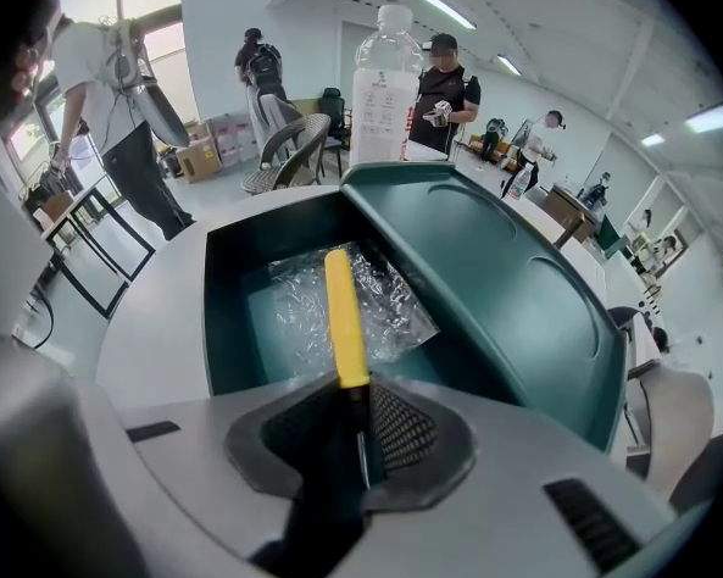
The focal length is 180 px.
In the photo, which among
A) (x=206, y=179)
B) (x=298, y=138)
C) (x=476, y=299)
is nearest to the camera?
(x=476, y=299)

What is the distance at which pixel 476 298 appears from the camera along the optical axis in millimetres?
87

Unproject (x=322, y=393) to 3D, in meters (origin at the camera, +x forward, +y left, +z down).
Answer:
(0.075, 0.017, 0.047)

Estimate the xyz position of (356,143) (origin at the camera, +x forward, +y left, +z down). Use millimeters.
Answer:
(147, 5, -139)

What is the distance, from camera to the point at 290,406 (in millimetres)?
62

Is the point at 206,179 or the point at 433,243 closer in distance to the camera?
the point at 433,243

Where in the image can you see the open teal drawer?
[227,305]

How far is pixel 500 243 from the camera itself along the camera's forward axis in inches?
4.44

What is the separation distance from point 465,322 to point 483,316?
0.013 m

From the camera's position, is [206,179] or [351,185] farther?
[206,179]

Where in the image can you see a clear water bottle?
(385,87)

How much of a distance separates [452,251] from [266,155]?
4.332ft

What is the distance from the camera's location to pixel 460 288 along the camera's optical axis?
0.089 metres

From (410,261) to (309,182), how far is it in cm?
101.6

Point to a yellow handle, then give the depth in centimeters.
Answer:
[344, 318], 9.5 centimeters

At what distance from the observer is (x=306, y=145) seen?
0.642 m

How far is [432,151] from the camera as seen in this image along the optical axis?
1099 millimetres

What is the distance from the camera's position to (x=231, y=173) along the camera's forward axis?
1874mm

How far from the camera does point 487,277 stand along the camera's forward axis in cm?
9.5

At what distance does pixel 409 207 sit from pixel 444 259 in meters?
0.048
